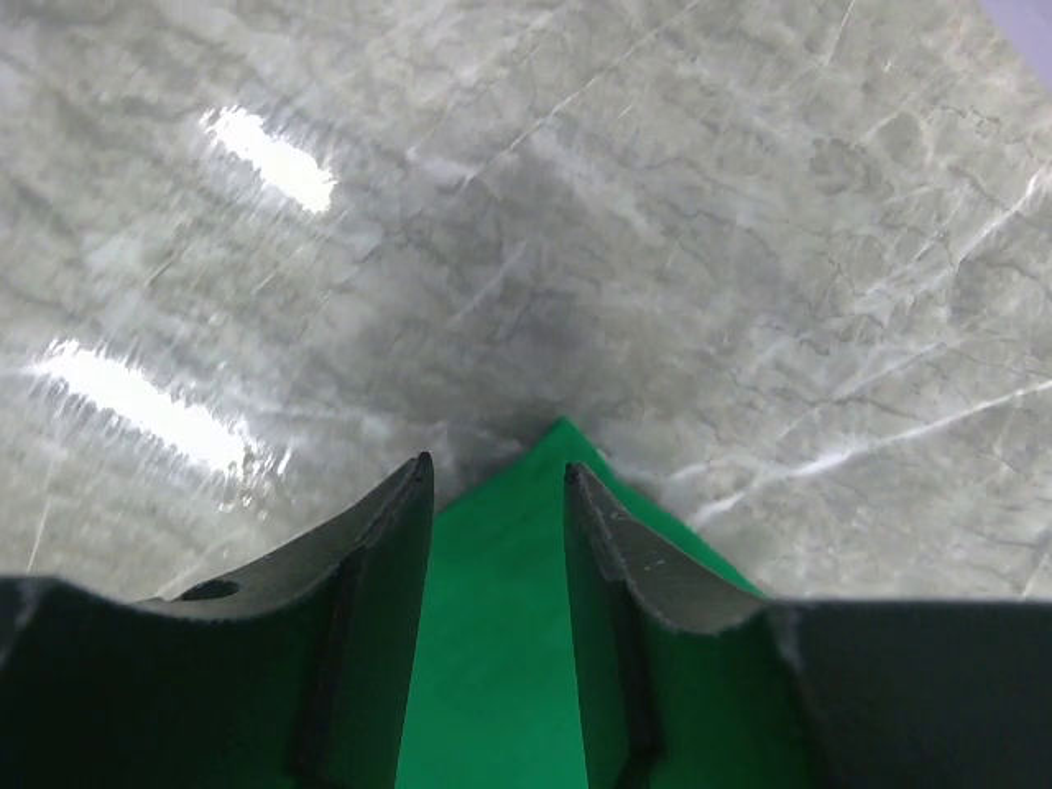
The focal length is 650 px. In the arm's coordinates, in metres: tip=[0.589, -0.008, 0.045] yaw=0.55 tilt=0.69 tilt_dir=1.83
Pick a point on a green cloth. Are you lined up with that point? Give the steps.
Green cloth: at (490, 719)
Going straight down, the gripper lands at: (480, 443)
Offset right in the image ~ 0.003 m
Offset up in the image ~ -0.089 m
Image right, in the arm's axes = (cos(yaw), sin(yaw)) = (cos(0.55), sin(0.55)) = (0.853, 0.523)
Image up, in the arm's axes = (-sin(yaw), cos(yaw)) = (-0.523, 0.853)
Move = offset right * image right + offset up * image up = 0.003 * (0.853, 0.523) + (-0.089) * (-0.523, 0.853) = (0.049, -0.074) m
New position = tip + move = (0.589, -0.008) + (0.049, -0.074) = (0.638, -0.082) m
Distance to move = sqrt(0.049**2 + (-0.074)**2) = 0.089 m
Lined up (within 0.02 m)? 0.089 >= 0.02, so no
